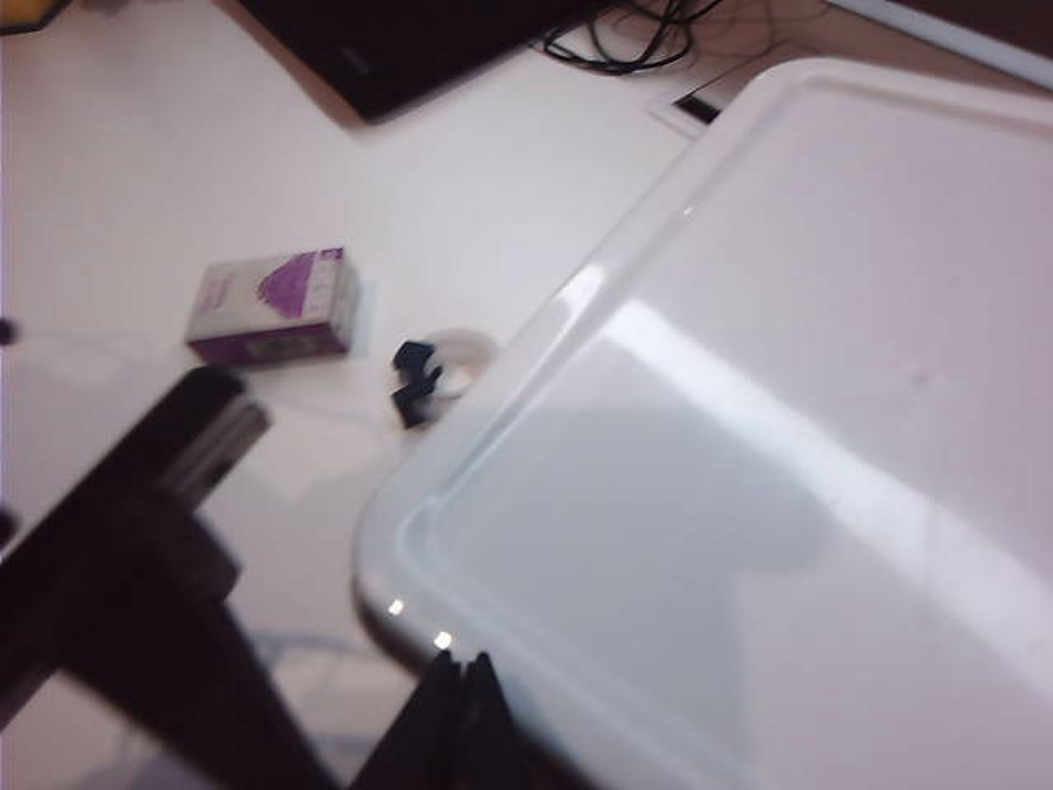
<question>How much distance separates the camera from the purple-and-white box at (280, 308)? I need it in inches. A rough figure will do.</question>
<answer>It's about 14 in away.</answer>
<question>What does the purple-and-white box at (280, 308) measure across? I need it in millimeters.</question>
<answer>Around 55 mm across.</answer>
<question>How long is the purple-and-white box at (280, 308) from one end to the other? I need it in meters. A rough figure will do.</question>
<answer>It's 0.08 m long.</answer>
